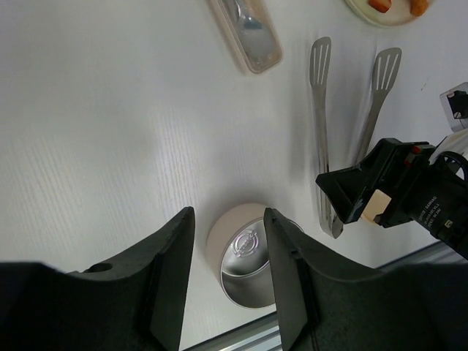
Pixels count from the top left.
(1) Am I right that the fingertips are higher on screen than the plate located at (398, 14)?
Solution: No.
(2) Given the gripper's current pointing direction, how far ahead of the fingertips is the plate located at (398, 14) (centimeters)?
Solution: About 34.2 centimeters.
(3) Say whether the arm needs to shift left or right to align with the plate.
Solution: Right.
